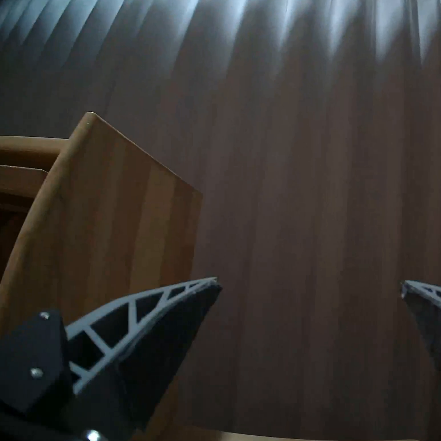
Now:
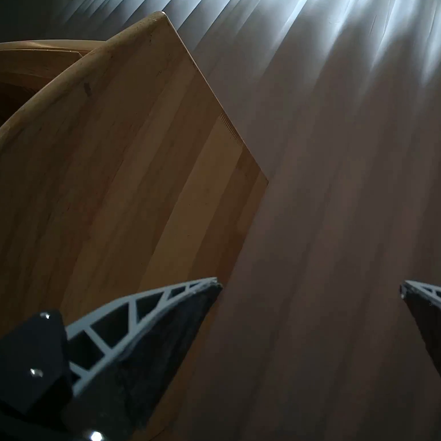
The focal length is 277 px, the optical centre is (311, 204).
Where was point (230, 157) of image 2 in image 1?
[166, 191]
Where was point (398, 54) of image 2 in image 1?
[303, 32]
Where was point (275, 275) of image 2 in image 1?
[227, 265]
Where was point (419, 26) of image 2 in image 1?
[319, 0]
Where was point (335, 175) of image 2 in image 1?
[264, 160]
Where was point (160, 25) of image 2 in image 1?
[94, 126]
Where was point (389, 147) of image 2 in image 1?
[308, 125]
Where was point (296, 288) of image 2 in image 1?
[250, 272]
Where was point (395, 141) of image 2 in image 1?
[313, 119]
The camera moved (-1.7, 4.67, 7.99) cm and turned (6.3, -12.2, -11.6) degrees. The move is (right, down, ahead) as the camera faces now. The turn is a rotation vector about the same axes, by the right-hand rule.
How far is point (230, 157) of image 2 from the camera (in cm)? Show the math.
Match in image 1: (166, 191)
Lens distortion: small
Without the rotation = (166, 191) rotated by (-6.3, 12.2, 11.6) degrees = (237, 200)
Disparity in y = 200 - 157 = 43 px
Pixels from centre = 200 - 204 = -4 px
Depth = (focal length · move down - pixels from centre · move ahead) / disparity = (277 · 4.67 - (-4) · 7.99) / 43 = (1293.59 - (-31.96)) / 43 = 1325.55 / 43 = 30.8 cm
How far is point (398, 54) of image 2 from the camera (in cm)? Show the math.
Match in image 1: (303, 32)
Lens distortion: too large to triangulate
Depth ≈ 117.0 cm
